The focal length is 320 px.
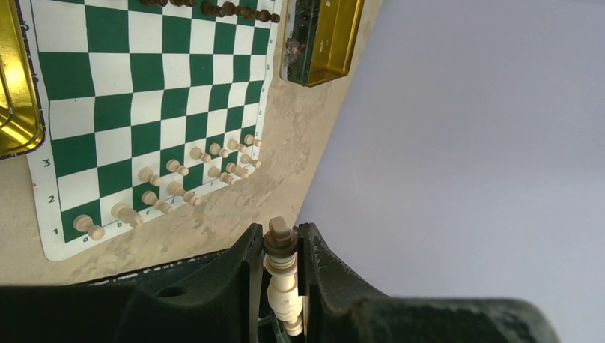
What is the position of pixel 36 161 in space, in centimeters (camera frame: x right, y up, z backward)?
(-22.5, 0.9, -26.9)

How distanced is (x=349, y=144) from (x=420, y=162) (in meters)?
0.190

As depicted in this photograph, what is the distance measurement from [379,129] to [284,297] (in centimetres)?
74.1

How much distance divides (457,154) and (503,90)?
0.179 meters

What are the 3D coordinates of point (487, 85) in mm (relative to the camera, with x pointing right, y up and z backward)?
(439, 206, -761)

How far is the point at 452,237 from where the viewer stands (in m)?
0.762

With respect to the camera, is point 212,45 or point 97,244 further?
point 212,45

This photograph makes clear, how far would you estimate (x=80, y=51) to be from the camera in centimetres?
26.7

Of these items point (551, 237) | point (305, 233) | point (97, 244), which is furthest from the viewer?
point (551, 237)

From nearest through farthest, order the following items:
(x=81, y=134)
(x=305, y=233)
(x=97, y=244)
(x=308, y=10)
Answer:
1. (x=305, y=233)
2. (x=81, y=134)
3. (x=97, y=244)
4. (x=308, y=10)

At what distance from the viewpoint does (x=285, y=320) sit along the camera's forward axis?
0.171 meters

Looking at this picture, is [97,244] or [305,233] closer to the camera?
[305,233]

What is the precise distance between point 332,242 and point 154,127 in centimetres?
61.8

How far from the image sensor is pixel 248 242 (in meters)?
0.114

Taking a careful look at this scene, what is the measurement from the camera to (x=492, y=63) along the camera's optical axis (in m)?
0.761

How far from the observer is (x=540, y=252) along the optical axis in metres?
0.694

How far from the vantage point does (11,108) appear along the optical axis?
22.4cm

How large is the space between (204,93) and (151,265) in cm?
24.7

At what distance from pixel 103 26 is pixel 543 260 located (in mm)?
870

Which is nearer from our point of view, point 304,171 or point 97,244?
point 97,244

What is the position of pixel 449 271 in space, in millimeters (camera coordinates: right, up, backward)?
(349, -237, -757)

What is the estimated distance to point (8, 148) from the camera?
210 millimetres

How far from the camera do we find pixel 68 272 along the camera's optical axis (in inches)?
13.24
